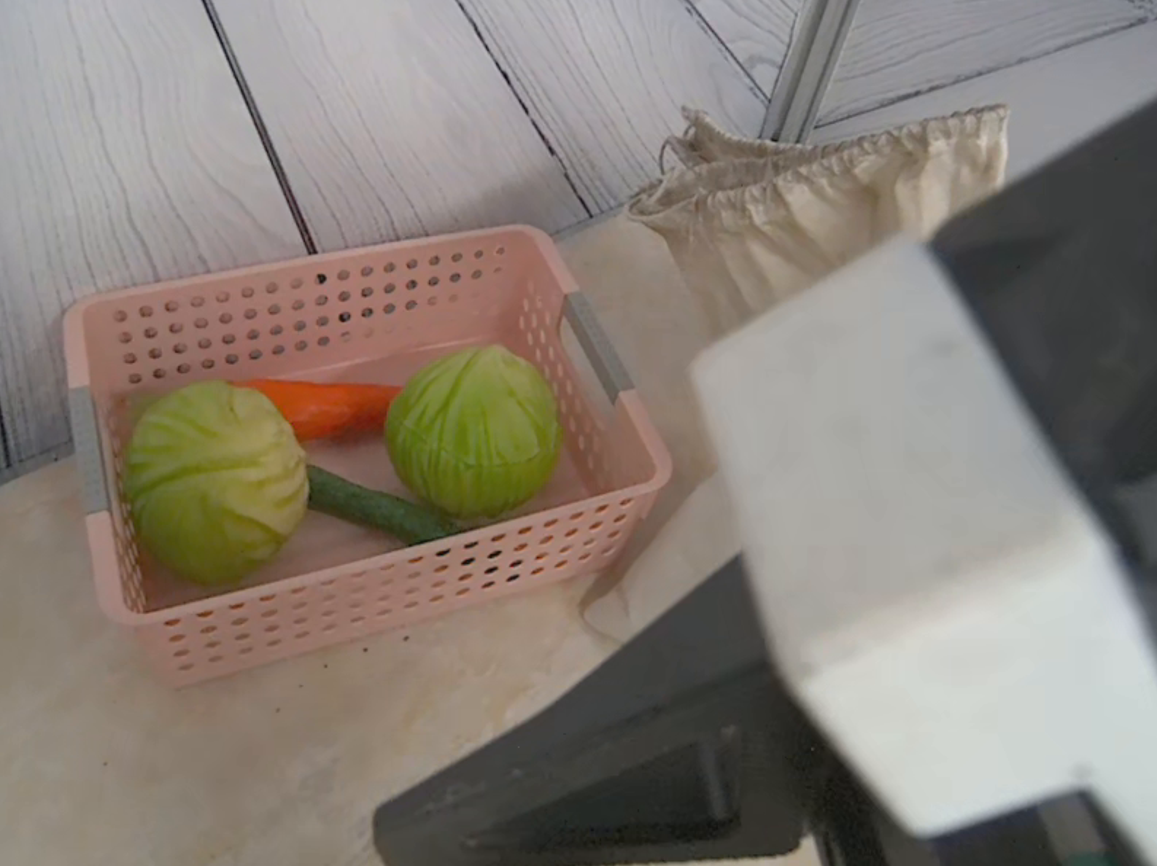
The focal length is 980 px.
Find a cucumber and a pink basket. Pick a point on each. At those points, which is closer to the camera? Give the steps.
Cucumber: pixel (345, 499), depth ≈ 54.0 cm
Pink basket: pixel (374, 311), depth ≈ 60.1 cm
Comparison: 54.0 < 60.1
Closer: cucumber
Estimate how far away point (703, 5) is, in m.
0.709
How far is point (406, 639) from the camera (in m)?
0.524
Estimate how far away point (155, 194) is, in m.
0.536
